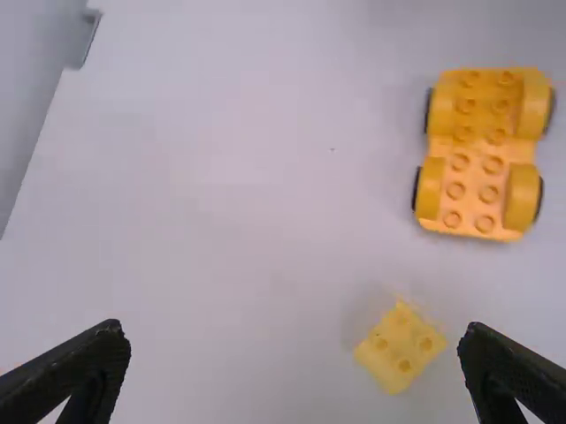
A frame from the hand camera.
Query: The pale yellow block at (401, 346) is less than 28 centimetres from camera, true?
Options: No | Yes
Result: Yes
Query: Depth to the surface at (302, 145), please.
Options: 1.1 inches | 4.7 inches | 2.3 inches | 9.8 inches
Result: 9.8 inches
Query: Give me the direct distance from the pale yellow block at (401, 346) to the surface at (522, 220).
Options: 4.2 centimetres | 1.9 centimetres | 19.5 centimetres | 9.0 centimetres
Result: 9.0 centimetres
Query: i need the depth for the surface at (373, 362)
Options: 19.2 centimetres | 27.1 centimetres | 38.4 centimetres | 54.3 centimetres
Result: 19.2 centimetres
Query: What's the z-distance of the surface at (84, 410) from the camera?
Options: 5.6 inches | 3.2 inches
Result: 3.2 inches
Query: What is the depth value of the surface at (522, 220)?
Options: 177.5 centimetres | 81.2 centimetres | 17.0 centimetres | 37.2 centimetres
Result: 17.0 centimetres
